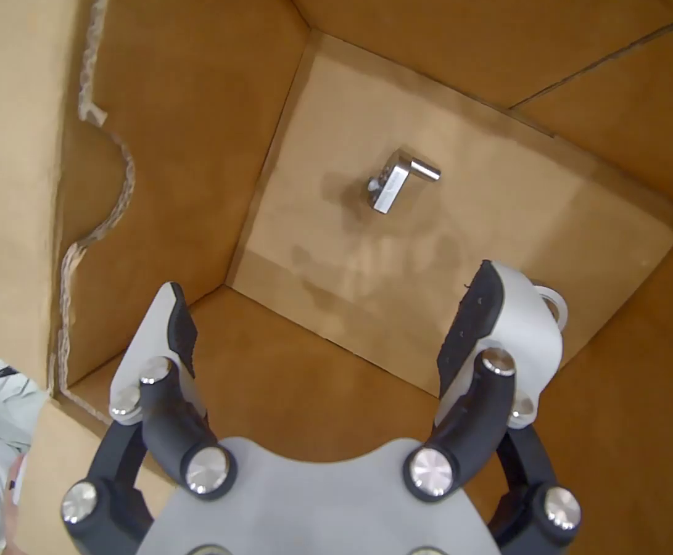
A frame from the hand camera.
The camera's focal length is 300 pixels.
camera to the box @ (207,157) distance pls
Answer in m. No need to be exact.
It's 0.16 m away.
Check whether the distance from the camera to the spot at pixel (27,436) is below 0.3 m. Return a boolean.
false
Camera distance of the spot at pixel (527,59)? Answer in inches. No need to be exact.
Its depth is about 4 in.
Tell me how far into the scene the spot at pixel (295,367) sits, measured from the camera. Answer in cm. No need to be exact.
It's roughly 23 cm from the lens.
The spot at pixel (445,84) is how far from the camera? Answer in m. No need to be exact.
0.18 m, roughly.
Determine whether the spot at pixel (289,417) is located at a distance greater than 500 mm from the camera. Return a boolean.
false
